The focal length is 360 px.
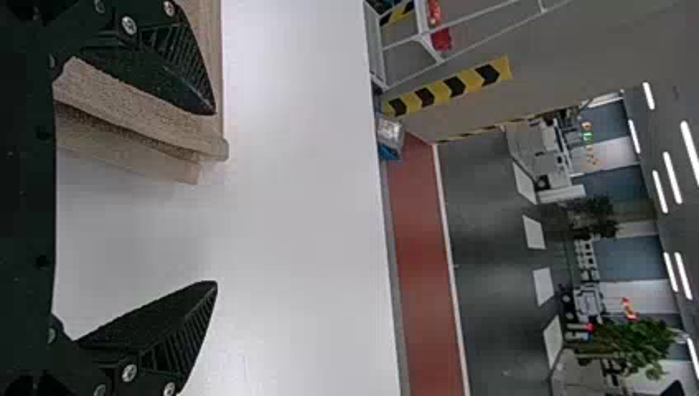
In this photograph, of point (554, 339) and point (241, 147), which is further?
point (554, 339)

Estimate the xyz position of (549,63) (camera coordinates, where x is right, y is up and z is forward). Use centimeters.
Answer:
(102.9, 70.2, 187.6)

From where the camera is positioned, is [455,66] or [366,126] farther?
[455,66]

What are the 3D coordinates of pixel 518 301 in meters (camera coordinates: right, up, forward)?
(2.166, -1.385, 4.715)

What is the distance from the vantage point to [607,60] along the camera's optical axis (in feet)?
6.17

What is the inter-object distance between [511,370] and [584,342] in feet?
14.92

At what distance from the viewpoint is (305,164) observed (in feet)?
1.22

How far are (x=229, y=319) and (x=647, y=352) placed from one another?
9.23 meters

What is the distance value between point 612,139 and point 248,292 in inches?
577.82

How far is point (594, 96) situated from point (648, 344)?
730.0cm

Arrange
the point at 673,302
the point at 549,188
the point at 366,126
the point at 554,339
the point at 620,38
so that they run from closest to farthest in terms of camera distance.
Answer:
the point at 366,126 < the point at 620,38 < the point at 554,339 < the point at 549,188 < the point at 673,302

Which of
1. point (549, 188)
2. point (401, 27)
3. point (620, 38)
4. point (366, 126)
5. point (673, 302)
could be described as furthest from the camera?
point (673, 302)

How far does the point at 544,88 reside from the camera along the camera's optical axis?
2135mm

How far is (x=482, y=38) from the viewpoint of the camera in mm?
1983

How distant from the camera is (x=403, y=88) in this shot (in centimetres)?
225.0

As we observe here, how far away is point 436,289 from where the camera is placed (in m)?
2.72

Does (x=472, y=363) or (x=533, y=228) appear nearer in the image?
(x=472, y=363)

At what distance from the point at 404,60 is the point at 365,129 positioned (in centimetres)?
191.1

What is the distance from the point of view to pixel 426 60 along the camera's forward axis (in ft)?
6.99

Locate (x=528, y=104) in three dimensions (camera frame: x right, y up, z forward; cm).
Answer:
(113.5, 60.0, 233.0)

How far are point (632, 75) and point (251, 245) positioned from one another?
100.41 inches

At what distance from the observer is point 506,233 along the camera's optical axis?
489.5 centimetres

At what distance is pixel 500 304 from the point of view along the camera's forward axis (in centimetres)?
397.5
